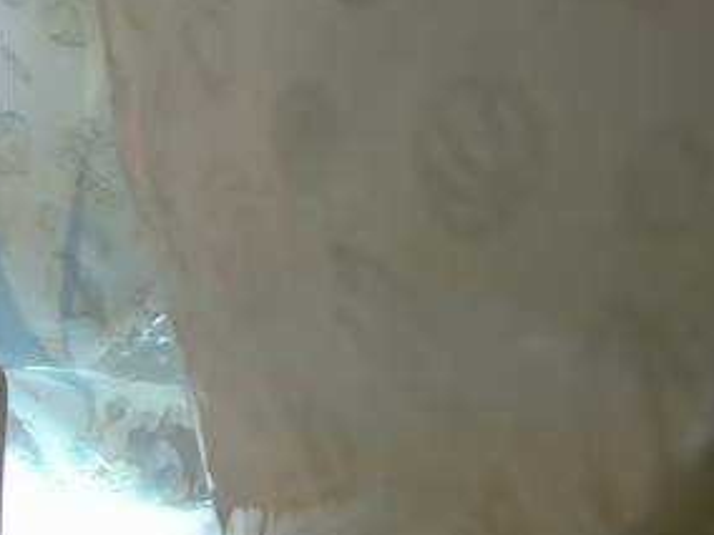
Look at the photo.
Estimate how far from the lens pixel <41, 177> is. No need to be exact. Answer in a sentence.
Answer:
I'd estimate 9 centimetres.
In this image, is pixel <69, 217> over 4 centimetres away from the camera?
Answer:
yes
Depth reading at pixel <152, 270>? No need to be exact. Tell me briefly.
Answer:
Maybe 9 centimetres.
